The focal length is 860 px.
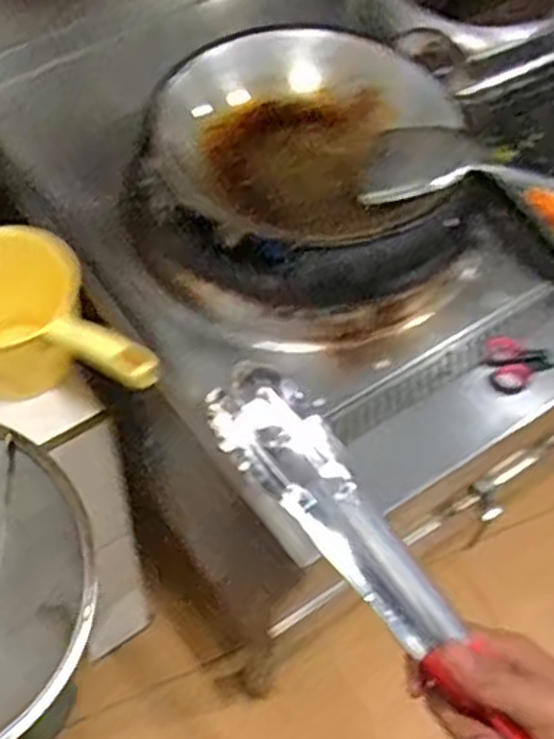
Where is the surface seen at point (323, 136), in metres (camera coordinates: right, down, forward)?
(0.049, -0.249, 0.960)

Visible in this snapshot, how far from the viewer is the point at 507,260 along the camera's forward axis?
1.000 m

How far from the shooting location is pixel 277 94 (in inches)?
36.83

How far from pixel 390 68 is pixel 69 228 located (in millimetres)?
379

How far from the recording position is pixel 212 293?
0.879m

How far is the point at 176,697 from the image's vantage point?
1317 mm

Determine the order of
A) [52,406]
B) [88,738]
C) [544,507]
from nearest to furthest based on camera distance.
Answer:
[52,406] → [88,738] → [544,507]

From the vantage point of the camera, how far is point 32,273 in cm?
82.1

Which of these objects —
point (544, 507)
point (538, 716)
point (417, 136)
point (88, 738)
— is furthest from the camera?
point (544, 507)

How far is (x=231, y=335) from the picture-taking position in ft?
2.981

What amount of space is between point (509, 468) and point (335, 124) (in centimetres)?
44.9

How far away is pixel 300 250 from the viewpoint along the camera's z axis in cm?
90.3

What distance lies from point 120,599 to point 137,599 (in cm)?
2.8

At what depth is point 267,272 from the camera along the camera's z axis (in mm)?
881

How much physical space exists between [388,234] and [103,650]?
803mm

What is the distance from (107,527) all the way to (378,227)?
0.671 m

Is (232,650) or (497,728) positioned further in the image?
(232,650)

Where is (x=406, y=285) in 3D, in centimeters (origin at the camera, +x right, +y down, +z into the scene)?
(13.7, -8.9, 95.2)

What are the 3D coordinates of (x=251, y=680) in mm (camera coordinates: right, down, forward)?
(-39, 490, 1330)

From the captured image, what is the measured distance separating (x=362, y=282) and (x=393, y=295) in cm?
3.8

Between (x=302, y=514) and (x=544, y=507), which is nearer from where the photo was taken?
(x=302, y=514)

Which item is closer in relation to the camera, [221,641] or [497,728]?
[497,728]

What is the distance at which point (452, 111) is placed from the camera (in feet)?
3.093
